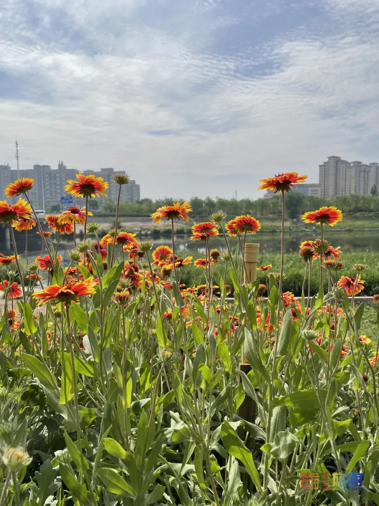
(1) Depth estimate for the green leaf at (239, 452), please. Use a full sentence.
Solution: The scene depth at the green leaf at (239, 452) is 66.6 centimetres.
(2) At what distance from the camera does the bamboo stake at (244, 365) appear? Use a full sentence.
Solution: The bamboo stake at (244, 365) is at a depth of 88.4 centimetres.
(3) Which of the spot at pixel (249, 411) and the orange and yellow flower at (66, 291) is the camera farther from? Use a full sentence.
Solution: Looking at the spot at pixel (249, 411) and the orange and yellow flower at (66, 291), the one further back is the spot at pixel (249, 411).
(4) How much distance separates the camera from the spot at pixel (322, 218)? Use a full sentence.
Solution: The scene depth at the spot at pixel (322, 218) is 103.7 centimetres.
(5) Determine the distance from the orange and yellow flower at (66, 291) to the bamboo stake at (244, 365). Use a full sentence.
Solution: The 3D distance between the orange and yellow flower at (66, 291) and the bamboo stake at (244, 365) comes to 38.8 centimetres.
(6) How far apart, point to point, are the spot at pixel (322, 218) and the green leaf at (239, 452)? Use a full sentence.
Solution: The segment joining the spot at pixel (322, 218) and the green leaf at (239, 452) has a length of 53.0 centimetres.
